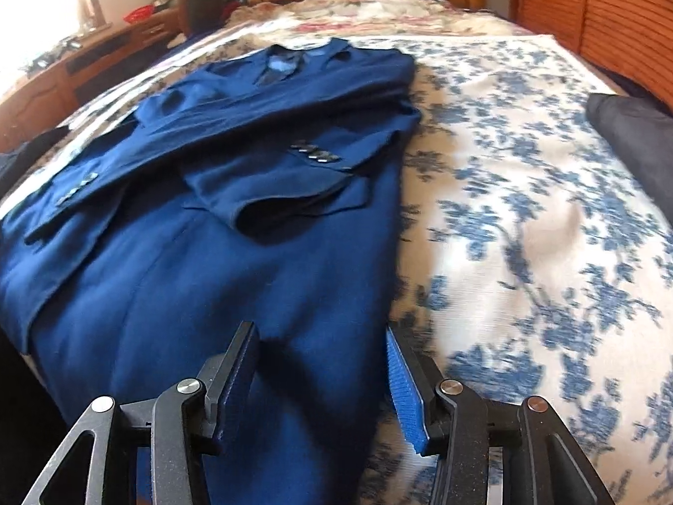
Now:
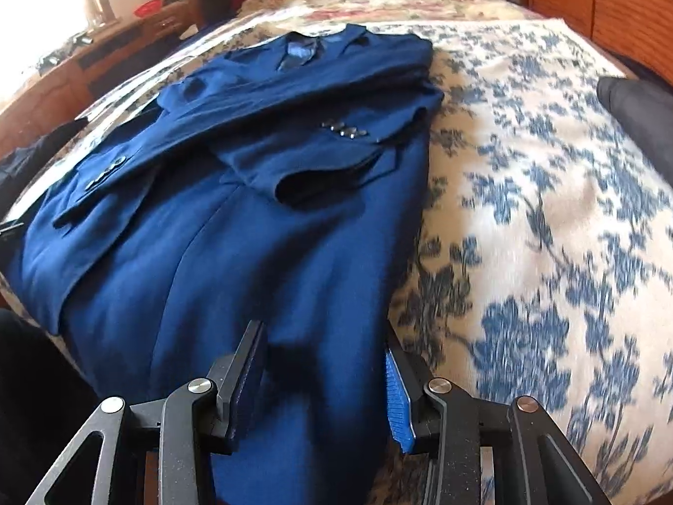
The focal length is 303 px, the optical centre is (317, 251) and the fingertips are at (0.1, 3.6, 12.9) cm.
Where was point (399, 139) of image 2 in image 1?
[371, 164]
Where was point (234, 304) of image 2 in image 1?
[189, 337]
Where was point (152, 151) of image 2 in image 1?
[120, 169]
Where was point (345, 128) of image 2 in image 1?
[315, 151]
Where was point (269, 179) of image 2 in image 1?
[230, 206]
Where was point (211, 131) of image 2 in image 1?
[180, 150]
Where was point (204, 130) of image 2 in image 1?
[173, 149]
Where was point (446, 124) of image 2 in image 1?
[423, 145]
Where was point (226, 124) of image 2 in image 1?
[195, 143]
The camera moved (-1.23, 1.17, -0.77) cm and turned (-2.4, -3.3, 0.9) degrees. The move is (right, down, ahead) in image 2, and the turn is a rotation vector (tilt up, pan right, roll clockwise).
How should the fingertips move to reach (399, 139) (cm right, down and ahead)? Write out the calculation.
Same point in image 1: (371, 164)
Lens distortion: too large to triangulate
Estimated depth ≈ 19.0 cm
Right of the camera ≈ 5.5 cm
Down from the camera ≈ -7.6 cm
From the fingertips = (right, down, depth) − fingertips = (5.5, -7.6, 19.0) − (0.1, 3.6, 12.9) = (5.4, -11.2, 6.1) cm
Between the fingers? no
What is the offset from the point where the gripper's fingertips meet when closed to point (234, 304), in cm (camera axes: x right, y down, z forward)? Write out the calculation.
Same point in image 1: (189, 337)
Lens distortion: too large to triangulate
Estimated depth ≈ 13.6 cm
Right of the camera ≈ -3.9 cm
Down from the camera ≈ 2.5 cm
From the fingertips = (right, down, depth) − fingertips = (-3.9, 2.5, 13.6) − (0.1, 3.6, 12.9) = (-4.0, -1.1, 0.7) cm
Between the fingers? maybe
